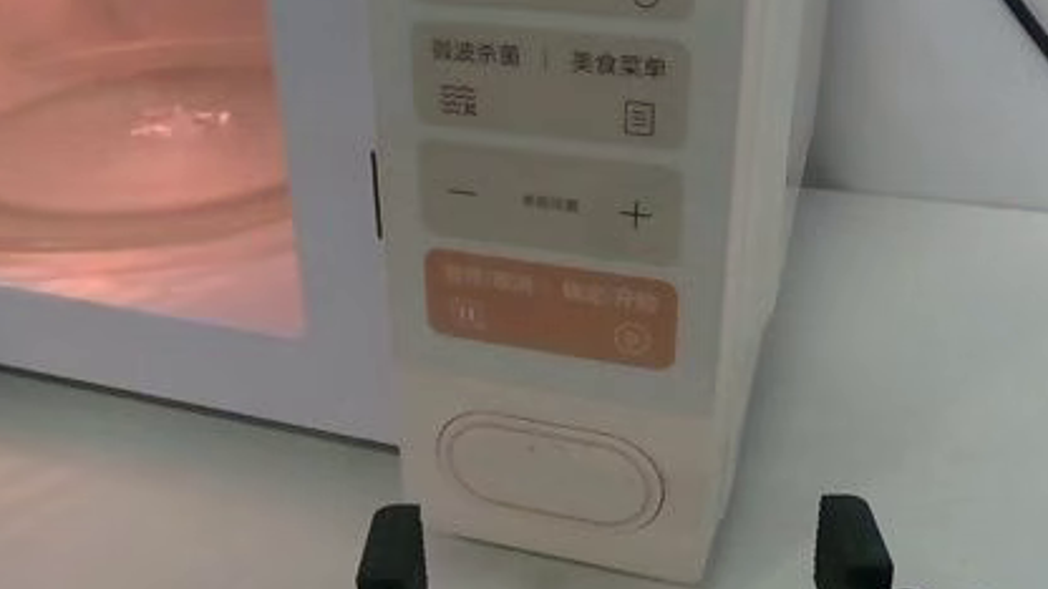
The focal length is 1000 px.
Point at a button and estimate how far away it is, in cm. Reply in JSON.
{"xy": [555, 471], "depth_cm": 24.7}
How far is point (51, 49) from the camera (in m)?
0.537
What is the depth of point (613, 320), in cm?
22.3
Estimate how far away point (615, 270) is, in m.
0.217
